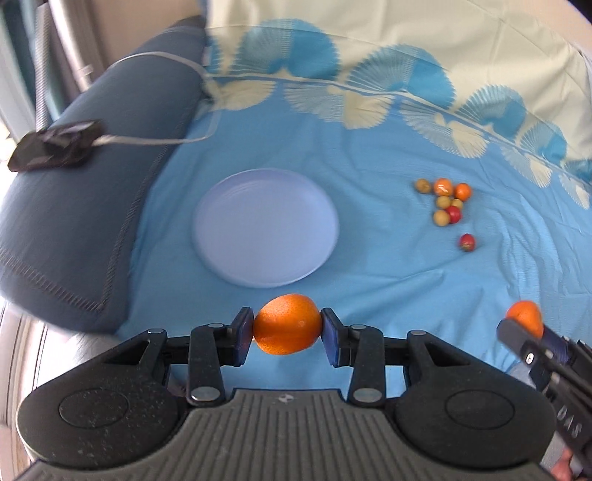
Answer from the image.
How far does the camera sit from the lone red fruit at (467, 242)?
37.6 centimetres.

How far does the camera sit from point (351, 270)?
36.2 centimetres.

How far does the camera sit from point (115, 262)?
30.3 centimetres.

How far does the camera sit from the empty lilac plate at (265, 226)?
38.1 centimetres.

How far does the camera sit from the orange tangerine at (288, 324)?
12.7 centimetres.

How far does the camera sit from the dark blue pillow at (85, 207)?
24.9 centimetres.

